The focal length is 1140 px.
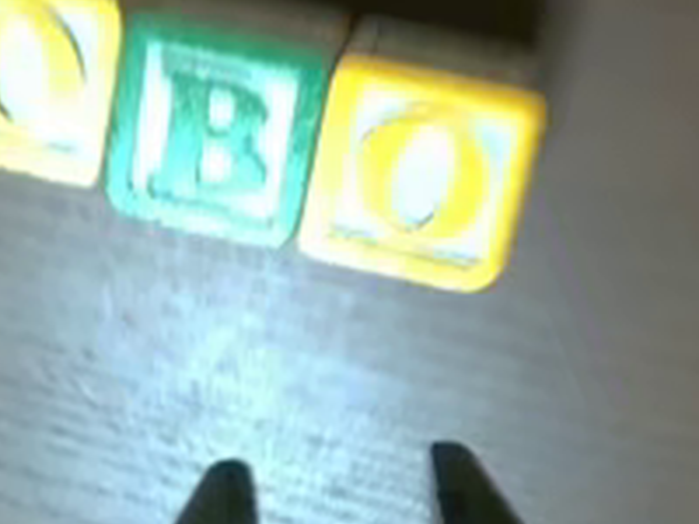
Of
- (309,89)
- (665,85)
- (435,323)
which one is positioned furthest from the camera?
(435,323)

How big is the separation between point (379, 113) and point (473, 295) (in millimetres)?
52

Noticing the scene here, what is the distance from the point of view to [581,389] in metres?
0.21

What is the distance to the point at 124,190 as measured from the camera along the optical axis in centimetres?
16.8

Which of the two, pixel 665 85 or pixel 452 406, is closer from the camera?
pixel 665 85

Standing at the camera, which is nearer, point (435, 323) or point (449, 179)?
point (449, 179)

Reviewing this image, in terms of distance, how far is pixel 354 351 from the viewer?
0.682ft

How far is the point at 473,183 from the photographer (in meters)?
0.16

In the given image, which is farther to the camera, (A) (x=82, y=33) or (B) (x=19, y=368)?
(B) (x=19, y=368)

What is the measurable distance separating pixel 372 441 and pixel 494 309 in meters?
0.04

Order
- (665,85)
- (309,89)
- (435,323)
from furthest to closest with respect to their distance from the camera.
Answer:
(435,323), (665,85), (309,89)

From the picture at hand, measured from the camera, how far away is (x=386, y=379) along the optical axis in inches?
8.24

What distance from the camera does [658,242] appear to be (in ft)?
0.64

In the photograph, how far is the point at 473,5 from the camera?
0.18 m

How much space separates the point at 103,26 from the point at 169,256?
0.06 meters

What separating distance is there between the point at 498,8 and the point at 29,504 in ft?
0.43

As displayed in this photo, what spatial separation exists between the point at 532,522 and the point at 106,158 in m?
0.11

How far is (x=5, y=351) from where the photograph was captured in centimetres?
21.6

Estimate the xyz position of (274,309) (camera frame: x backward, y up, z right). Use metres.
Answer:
(-0.206, -0.008, -0.014)

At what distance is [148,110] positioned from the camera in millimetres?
163

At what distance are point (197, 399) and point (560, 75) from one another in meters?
0.09

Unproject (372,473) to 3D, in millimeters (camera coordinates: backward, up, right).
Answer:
(-217, -39, 4)

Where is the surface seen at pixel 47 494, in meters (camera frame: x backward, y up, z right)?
(-0.227, -0.045, -0.059)
